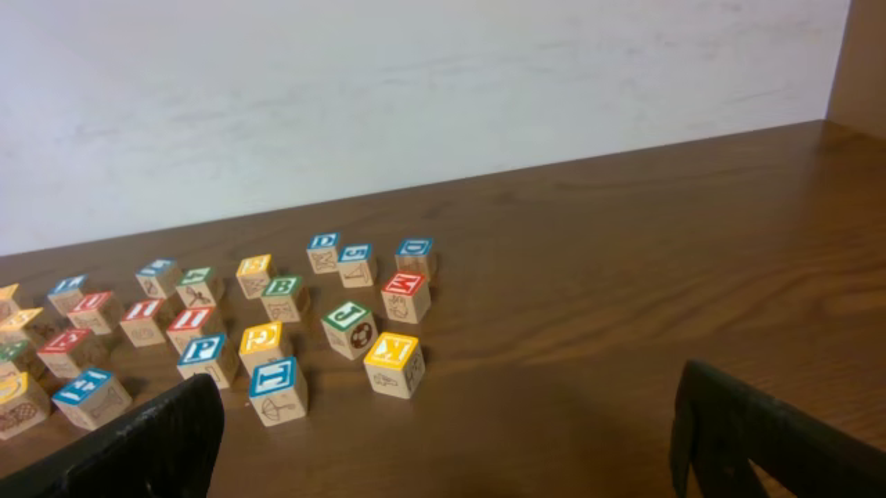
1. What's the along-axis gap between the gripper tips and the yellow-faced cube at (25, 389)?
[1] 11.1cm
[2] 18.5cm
[2] 18.5cm
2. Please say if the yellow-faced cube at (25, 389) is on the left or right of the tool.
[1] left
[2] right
[1] left
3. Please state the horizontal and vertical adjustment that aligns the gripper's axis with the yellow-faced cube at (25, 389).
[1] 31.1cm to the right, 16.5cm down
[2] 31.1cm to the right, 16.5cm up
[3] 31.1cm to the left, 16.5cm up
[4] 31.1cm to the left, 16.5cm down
[4] 31.1cm to the left, 16.5cm down
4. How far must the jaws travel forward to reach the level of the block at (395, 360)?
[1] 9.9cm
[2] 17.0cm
[2] 17.0cm
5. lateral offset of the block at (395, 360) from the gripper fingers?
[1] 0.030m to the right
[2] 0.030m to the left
[2] 0.030m to the left
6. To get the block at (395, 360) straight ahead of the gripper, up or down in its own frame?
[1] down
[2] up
[1] down
